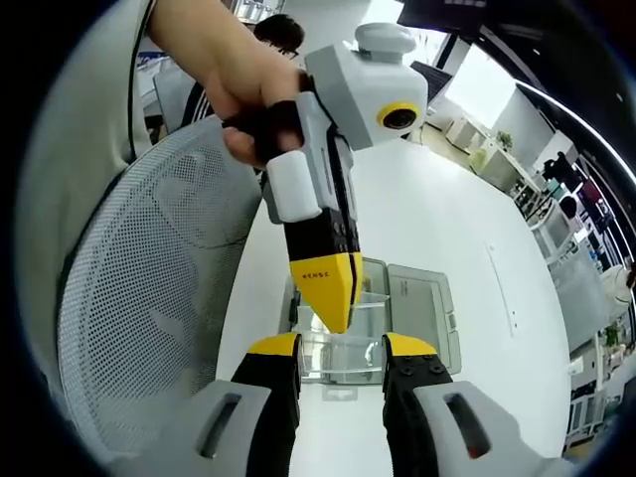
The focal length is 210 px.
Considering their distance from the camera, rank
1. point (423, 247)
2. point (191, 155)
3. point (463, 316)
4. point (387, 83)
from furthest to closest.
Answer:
1. point (423, 247)
2. point (463, 316)
3. point (191, 155)
4. point (387, 83)

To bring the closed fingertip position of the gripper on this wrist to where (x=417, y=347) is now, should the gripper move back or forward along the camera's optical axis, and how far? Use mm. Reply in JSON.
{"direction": "back", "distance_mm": 42}

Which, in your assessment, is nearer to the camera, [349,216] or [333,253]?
[333,253]

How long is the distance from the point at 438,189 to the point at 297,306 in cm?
54.8

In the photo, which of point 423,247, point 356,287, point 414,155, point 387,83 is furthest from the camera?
point 414,155

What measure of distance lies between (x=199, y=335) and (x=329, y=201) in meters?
0.25

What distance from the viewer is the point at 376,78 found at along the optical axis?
80 millimetres

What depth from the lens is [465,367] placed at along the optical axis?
0.26 m

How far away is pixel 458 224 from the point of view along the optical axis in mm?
491

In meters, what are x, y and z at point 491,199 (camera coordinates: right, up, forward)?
(0.692, 0.189, 0.718)

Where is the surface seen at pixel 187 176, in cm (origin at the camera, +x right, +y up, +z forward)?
(-18.7, 8.4, 21.1)

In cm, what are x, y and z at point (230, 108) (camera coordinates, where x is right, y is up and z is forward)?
(-7.0, 9.0, 10.8)

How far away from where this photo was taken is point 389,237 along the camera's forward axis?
381 mm

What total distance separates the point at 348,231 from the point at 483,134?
4.81 m

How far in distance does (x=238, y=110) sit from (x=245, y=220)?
0.24 m

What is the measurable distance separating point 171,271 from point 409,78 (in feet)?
0.97

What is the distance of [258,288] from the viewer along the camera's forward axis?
260mm

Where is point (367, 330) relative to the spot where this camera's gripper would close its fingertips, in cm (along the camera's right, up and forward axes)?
(3.4, -6.3, 13.5)

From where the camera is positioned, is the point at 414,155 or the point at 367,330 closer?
the point at 367,330

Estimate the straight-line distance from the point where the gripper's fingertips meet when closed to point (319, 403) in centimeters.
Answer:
15.2

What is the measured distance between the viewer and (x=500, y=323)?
33.4 centimetres

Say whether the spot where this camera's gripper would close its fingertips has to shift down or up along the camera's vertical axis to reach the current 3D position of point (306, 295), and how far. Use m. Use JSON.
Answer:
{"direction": "up", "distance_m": 0.028}

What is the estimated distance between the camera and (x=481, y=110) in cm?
313.9

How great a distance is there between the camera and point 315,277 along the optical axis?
0.333ft

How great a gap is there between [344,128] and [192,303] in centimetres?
26.7

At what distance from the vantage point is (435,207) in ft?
1.64

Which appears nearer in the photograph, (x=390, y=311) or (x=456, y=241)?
(x=390, y=311)
